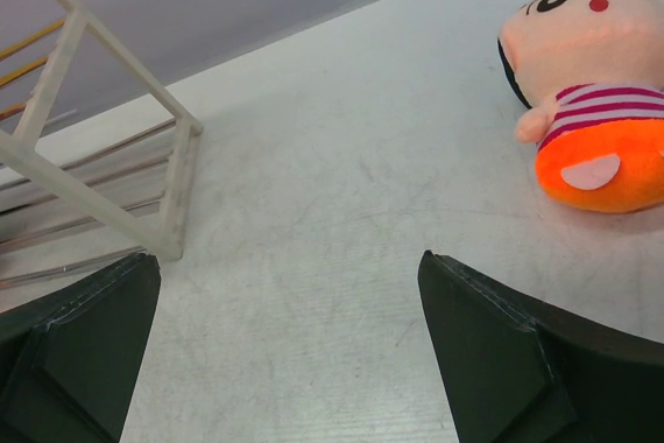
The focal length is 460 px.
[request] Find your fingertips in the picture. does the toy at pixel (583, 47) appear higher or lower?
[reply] higher
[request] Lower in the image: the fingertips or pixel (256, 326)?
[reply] pixel (256, 326)
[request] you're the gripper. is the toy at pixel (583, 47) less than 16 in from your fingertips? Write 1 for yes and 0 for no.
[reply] 1
